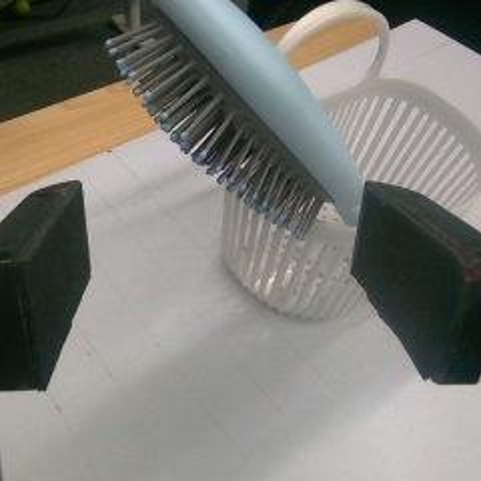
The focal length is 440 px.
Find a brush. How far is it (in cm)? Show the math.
Location: (219, 87)
Endpoints: (197, 161), (298, 74)
Apparent span = sqrt((298 - 197)^2 + (161 - 74)^2) = 133 px
Real span ≈ 3.9 cm
Depth = focal length * real span / apparent span = 440 * 3.9 / 133 = 12.9 cm
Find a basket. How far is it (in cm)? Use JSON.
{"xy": [419, 149], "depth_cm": 26.4}
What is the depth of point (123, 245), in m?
0.284
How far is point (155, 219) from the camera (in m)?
0.299
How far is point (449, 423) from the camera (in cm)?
23.1
